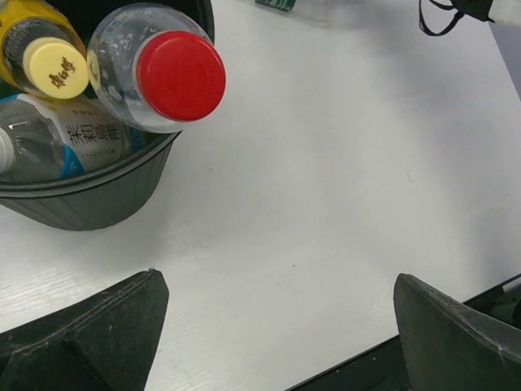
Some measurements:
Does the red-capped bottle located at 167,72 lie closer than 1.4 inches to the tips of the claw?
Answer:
no
